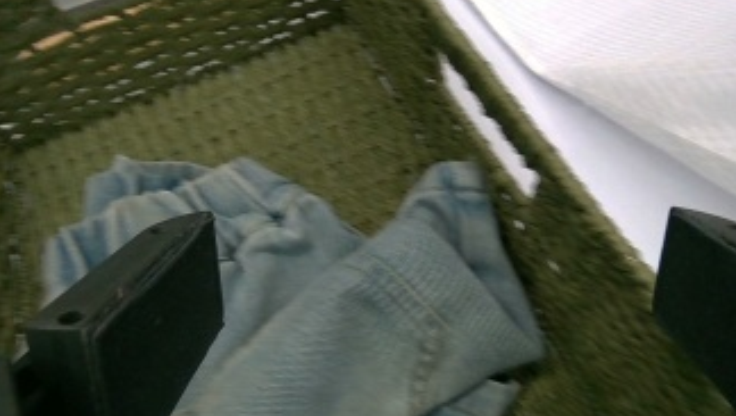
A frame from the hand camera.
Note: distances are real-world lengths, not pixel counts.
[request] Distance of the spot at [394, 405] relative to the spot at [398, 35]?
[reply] approx. 184 mm
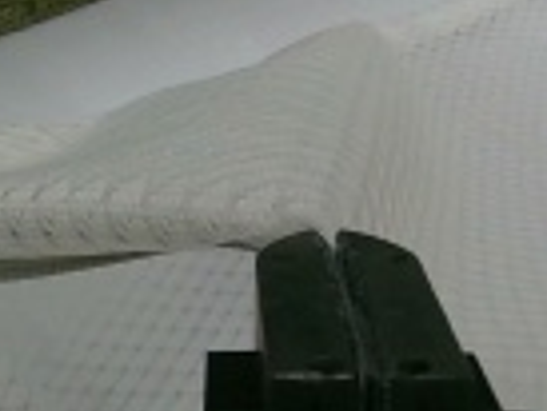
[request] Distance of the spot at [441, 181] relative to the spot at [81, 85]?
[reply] approx. 137 mm
